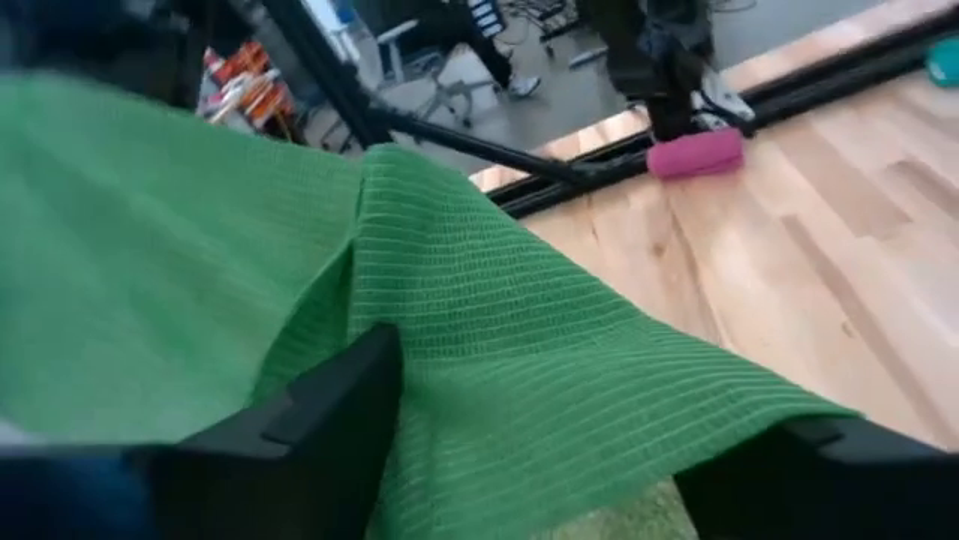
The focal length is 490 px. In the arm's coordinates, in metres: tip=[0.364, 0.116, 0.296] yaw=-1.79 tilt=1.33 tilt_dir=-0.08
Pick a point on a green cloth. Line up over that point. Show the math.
Green cloth: at (495, 330)
Going straight down, the gripper lands at: (524, 349)
Error right in the image ≈ -0.001 m
Error up in the image ≈ -0.004 m
Image right, in the arm's axes = (cos(yaw), sin(yaw)) = (cos(-1.79), sin(-1.79)) = (-0.217, -0.976)
Image up, in the arm's axes = (-sin(yaw), cos(yaw)) = (0.976, -0.217)
Move = error right * image right + error up * image up = -0.001 * (-0.217, -0.976) + (-0.004) * (0.976, -0.217) = (-0.004, 0.002) m
Goal = tip + move = (0.364, 0.116) + (-0.004, 0.002) = (0.360, 0.118) m
Distance to move = sqrt((-0.004)^2 + 0.002^2) = 0.004 m
Lined up before the move (within 0.02 m)? 0.004 < 0.02, so yes
